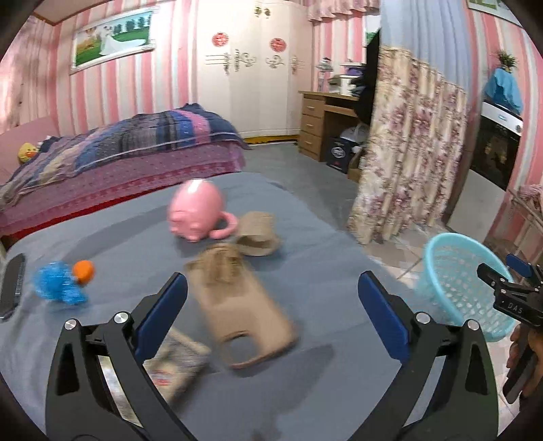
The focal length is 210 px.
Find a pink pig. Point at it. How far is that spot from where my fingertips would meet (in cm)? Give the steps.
Where the fingertips would meet: at (270, 270), depth ≈ 13.1 cm
Pink pig: at (195, 210), depth ≈ 27.7 cm
Ahead = object depth − fingertip depth = 27.7 − 13.1 = 14.6 cm
Right of the fingertips ≈ -10.5 cm
Down from the fingertips ≈ -4.2 cm
Straight-line distance = √(ahead² + right² + down²) = √(14.6² + (-10.5)² + (-4.2)²) = 18.5 cm
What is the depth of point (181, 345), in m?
0.156
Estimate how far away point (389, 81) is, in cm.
59.5
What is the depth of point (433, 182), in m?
0.943
